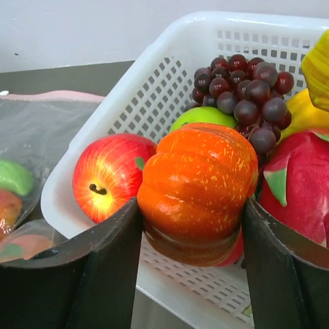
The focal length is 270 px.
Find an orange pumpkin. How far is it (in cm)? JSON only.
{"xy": [194, 175], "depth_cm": 11.7}
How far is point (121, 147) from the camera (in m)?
0.200
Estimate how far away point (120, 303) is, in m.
0.096
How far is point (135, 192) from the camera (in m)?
0.194
